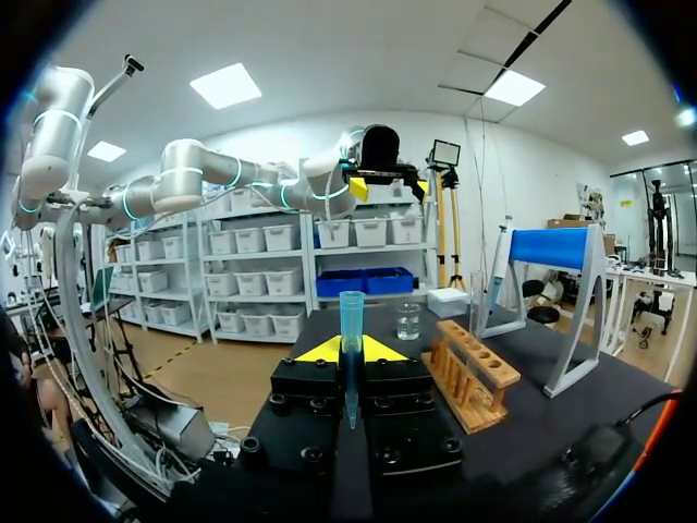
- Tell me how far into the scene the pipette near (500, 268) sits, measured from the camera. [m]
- 0.438 m
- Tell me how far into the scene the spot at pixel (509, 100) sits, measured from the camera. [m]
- 1.802 m
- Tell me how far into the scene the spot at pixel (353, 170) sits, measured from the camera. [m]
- 0.380 m
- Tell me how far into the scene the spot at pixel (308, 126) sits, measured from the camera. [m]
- 2.458 m
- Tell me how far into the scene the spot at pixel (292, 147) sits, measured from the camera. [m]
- 2.474 m
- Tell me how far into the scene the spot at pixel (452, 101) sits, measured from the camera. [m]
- 2.108 m
